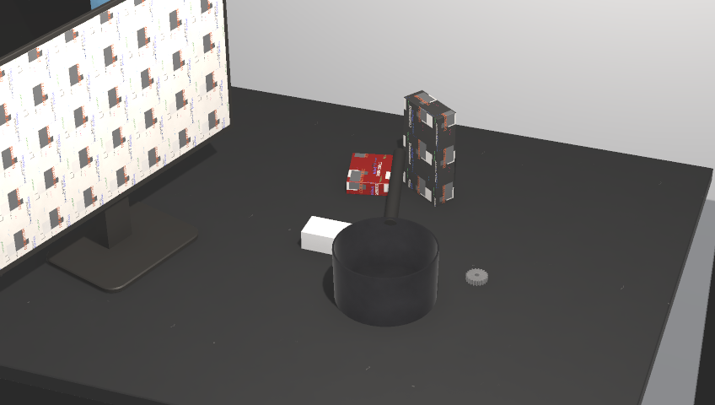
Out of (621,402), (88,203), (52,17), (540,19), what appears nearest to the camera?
(621,402)

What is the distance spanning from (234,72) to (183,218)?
1.963ft

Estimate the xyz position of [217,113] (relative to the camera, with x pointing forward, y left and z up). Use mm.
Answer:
(2893, 243, 154)

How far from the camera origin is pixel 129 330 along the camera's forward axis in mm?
2629

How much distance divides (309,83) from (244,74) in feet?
0.470

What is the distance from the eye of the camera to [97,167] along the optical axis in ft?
8.805

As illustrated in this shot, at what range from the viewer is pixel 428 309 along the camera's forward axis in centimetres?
265.7

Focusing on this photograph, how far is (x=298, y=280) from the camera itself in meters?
2.735

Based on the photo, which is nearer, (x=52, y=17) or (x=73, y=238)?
(x=73, y=238)

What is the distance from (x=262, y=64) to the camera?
11.070 ft

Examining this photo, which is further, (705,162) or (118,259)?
(705,162)

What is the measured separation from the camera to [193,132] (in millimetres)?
2856

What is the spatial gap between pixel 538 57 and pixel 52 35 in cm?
103.1

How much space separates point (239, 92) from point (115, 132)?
1.925 feet

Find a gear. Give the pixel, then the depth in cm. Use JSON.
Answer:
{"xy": [476, 277], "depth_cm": 272.4}

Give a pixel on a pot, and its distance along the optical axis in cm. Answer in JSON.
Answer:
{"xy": [386, 258], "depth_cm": 275.7}

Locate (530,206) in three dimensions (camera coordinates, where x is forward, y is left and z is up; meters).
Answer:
(2.910, -0.301, -0.007)

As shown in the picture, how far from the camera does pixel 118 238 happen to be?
2.805 metres

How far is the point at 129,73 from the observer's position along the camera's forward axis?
2.669 m
